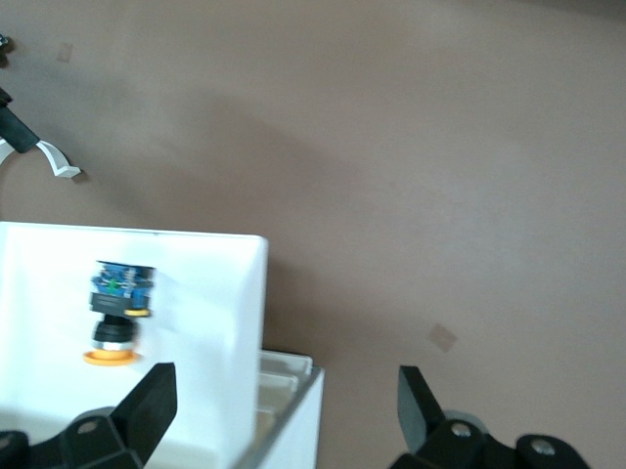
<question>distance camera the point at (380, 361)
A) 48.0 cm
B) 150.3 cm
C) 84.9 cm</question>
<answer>A) 48.0 cm</answer>
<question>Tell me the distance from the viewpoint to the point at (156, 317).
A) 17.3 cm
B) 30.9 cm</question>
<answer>B) 30.9 cm</answer>
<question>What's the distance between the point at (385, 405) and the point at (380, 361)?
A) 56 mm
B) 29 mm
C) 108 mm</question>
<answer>A) 56 mm</answer>
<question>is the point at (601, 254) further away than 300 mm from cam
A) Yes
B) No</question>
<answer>A) Yes</answer>
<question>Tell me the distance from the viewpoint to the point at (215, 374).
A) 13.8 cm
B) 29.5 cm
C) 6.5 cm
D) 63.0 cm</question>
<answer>B) 29.5 cm</answer>
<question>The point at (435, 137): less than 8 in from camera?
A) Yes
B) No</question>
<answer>B) No</answer>
